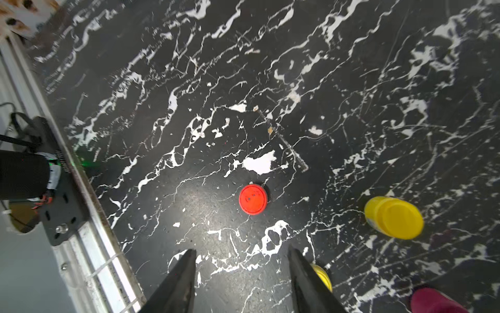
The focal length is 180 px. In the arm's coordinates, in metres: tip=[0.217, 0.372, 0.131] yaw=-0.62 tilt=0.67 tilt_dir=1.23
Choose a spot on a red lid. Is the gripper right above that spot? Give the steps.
Red lid: pixel (252, 199)
Going straight down, the gripper lands at: (264, 222)
Error right in the image ~ -0.012 m
Error up in the image ~ 0.025 m
Image right, in the arm's axes = (cos(yaw), sin(yaw)) = (cos(-0.62), sin(-0.62)) = (0.814, -0.581)
Image up, in the arm's axes = (-sin(yaw), cos(yaw)) = (0.581, 0.814)
Move = error right * image right + error up * image up = -0.012 * (0.814, -0.581) + 0.025 * (0.581, 0.814) = (0.005, 0.027) m
Goal = tip + move = (0.217, 0.372) + (0.005, 0.027) = (0.222, 0.399) m
Distance to move = sqrt(0.005**2 + 0.027**2) = 0.027 m
Lined up (within 0.02 m)? 0.027 >= 0.02, so no
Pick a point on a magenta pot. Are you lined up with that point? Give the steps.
Magenta pot: pixel (433, 300)
Going straight down, the gripper lands at: (264, 222)
Error right in the image ~ 0.151 m
Error up in the image ~ -0.053 m
Image right, in the arm's axes = (cos(yaw), sin(yaw)) = (cos(-0.62), sin(-0.62)) = (0.814, -0.581)
Image up, in the arm's axes = (-sin(yaw), cos(yaw)) = (0.581, 0.814)
Move = error right * image right + error up * image up = 0.151 * (0.814, -0.581) + (-0.053) * (0.581, 0.814) = (0.092, -0.131) m
Goal = tip + move = (0.217, 0.372) + (0.092, -0.131) = (0.309, 0.241) m
Distance to move = sqrt(0.092**2 + (-0.131)**2) = 0.160 m
Lined up (within 0.02 m)? 0.160 >= 0.02, so no
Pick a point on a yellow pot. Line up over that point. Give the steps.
Yellow pot: pixel (392, 216)
Going straight down, the gripper lands at: (264, 222)
Error right in the image ~ 0.116 m
Error up in the image ~ 0.014 m
Image right, in the arm's axes = (cos(yaw), sin(yaw)) = (cos(-0.62), sin(-0.62)) = (0.814, -0.581)
Image up, in the arm's axes = (-sin(yaw), cos(yaw)) = (0.581, 0.814)
Move = error right * image right + error up * image up = 0.116 * (0.814, -0.581) + 0.014 * (0.581, 0.814) = (0.103, -0.056) m
Goal = tip + move = (0.217, 0.372) + (0.103, -0.056) = (0.320, 0.316) m
Distance to move = sqrt(0.103**2 + (-0.056)**2) = 0.117 m
Already lined up (within 0.02 m)? 0.117 >= 0.02, so no
